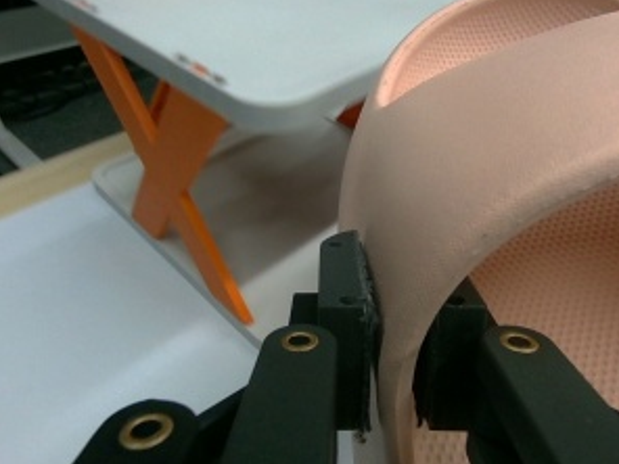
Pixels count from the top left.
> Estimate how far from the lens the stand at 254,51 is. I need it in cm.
21.3 cm
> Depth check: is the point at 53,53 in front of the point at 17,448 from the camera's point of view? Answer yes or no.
No
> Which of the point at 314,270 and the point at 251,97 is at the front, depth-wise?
The point at 251,97
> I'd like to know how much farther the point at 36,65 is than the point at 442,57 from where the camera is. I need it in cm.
184.4 cm
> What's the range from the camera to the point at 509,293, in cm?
16.2 cm
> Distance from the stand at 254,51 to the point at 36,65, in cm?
219.9 cm
